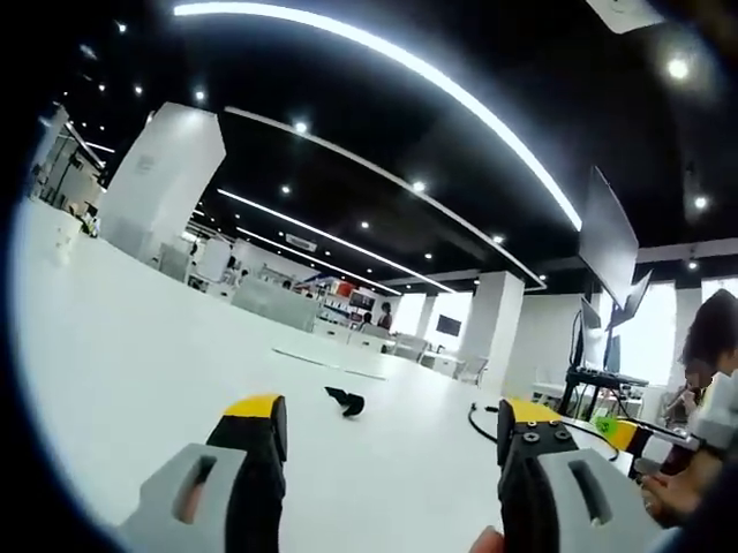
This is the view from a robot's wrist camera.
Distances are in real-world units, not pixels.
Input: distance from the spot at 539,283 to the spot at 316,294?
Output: Close to 5059 millimetres.
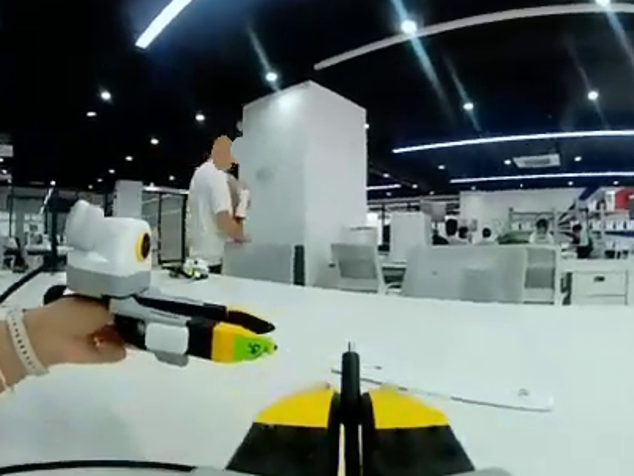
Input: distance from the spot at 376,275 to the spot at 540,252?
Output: Close to 1278 millimetres.
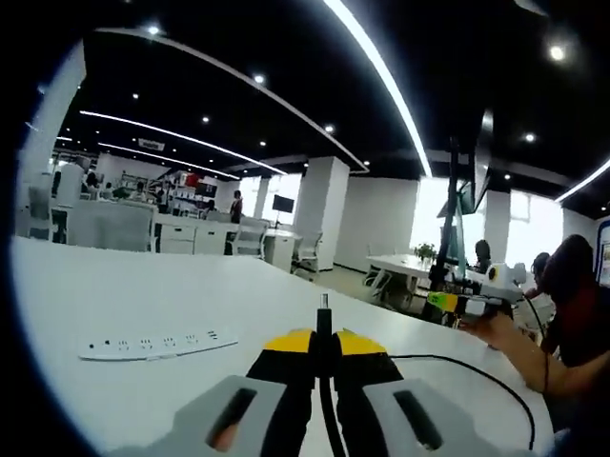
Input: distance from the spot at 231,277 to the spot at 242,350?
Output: Close to 389 millimetres.
